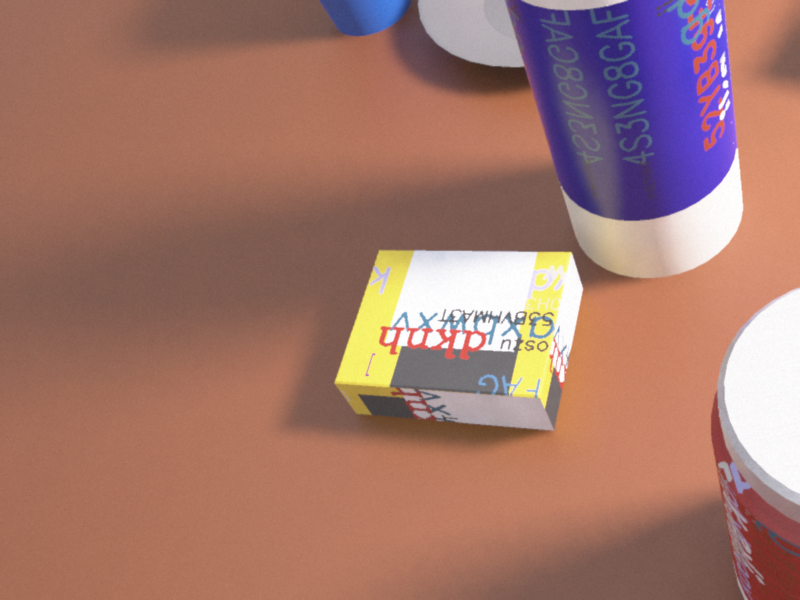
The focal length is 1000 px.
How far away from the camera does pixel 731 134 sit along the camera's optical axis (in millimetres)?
400

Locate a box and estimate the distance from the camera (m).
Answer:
(463, 337), 0.419 m

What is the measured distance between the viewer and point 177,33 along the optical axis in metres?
0.683

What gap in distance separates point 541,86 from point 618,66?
0.037m

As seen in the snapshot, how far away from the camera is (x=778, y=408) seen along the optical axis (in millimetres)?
256

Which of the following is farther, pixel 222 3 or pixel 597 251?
pixel 222 3

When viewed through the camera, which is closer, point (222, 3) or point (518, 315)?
point (518, 315)

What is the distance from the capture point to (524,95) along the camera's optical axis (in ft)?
1.755

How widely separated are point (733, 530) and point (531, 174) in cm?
24.4

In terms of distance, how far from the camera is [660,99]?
358 millimetres

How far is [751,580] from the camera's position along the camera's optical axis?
1.017 feet

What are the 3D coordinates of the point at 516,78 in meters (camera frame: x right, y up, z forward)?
(0.064, 0.121, 0.545)

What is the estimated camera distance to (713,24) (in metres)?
0.351

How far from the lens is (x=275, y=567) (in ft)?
1.369

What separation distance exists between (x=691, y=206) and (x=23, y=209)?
41.5 cm

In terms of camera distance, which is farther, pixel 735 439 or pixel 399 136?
pixel 399 136

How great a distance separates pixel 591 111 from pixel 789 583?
0.578 feet

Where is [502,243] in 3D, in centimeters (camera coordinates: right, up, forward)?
(4.9, 2.7, 48.0)
